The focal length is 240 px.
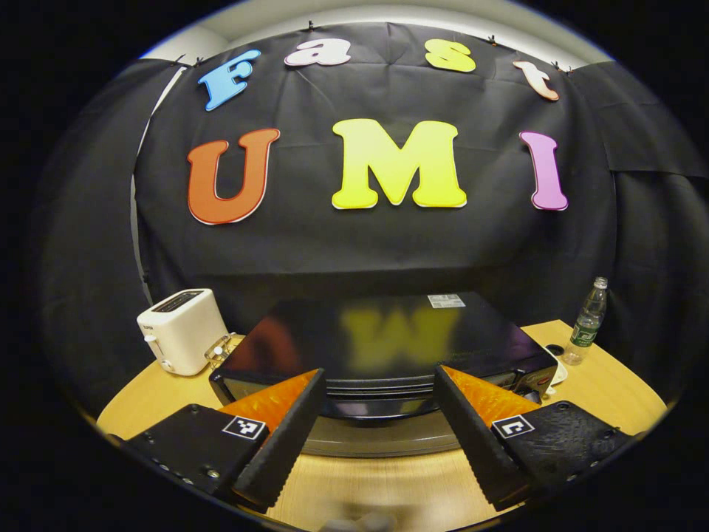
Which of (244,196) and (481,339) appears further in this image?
(244,196)

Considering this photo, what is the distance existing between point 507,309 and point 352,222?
0.482 m

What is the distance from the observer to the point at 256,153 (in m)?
0.485

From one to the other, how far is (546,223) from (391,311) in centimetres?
55.7

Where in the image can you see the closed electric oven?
[385,347]

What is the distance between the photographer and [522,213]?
474 millimetres

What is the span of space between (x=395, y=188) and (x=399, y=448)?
51.7 cm

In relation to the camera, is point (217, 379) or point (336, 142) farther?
point (336, 142)

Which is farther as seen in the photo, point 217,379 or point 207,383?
point 207,383

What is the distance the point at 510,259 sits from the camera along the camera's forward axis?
500 mm

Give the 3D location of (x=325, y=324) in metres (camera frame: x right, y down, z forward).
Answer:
(-0.033, 0.073, 0.253)

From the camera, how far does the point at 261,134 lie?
47.6 cm

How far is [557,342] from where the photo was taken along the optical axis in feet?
1.162

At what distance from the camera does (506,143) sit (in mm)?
449

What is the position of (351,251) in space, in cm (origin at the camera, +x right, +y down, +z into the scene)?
(-0.6, -3.6, 51.2)

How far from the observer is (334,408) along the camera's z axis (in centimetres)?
13.6

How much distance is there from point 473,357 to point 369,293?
367 mm

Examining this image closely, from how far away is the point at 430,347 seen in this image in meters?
0.188
